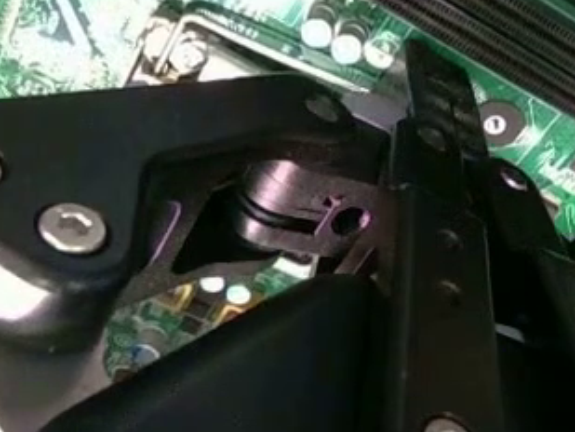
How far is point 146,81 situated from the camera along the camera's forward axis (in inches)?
6.26

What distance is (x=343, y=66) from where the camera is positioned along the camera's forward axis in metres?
0.15

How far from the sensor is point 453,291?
8.6 cm

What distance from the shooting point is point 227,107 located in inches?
4.11

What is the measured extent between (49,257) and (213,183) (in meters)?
0.04

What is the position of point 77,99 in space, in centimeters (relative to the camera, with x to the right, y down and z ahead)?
(-2.5, -1.4, 9.2)

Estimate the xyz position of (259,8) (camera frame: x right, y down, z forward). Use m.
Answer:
(-0.006, -0.042, 0.148)

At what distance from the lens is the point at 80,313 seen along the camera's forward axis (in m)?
0.07

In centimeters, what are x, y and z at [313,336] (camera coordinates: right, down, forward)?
(0.3, 1.3, 8.1)

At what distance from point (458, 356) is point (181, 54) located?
3.97 inches

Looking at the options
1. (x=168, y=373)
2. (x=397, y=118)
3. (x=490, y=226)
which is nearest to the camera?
(x=168, y=373)

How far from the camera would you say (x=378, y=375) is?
7.4 centimetres

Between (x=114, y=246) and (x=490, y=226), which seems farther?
(x=490, y=226)

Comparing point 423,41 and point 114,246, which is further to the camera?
point 423,41

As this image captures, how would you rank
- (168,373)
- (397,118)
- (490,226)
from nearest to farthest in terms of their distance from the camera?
(168,373)
(490,226)
(397,118)

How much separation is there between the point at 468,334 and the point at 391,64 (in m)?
0.08

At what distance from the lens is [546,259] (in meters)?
0.10

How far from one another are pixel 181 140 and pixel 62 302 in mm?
29

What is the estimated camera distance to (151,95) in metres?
0.10

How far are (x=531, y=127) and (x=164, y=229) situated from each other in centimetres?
9.0

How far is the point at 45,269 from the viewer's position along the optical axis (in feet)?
0.23

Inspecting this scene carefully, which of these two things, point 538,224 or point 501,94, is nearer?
point 538,224

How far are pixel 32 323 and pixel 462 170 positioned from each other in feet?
0.23
